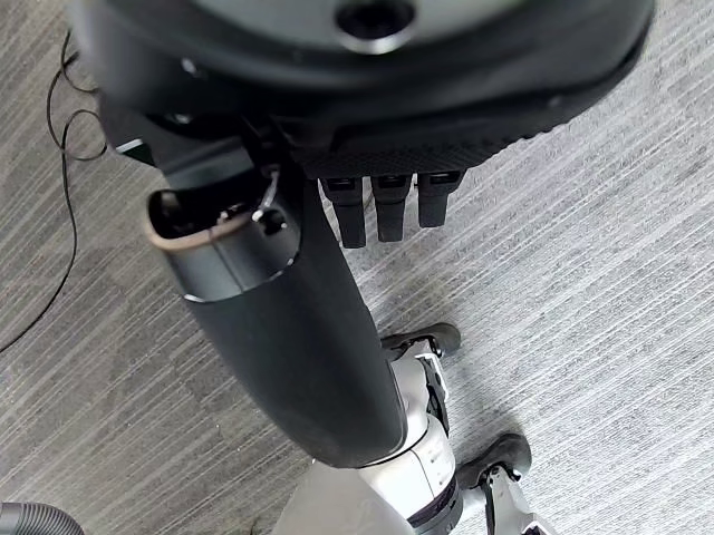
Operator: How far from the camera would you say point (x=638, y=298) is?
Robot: Maybe 52.2 centimetres.
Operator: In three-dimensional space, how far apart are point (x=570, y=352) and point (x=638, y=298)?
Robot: Close to 13.0 centimetres.
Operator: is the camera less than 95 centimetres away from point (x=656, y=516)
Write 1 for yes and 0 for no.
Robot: 1
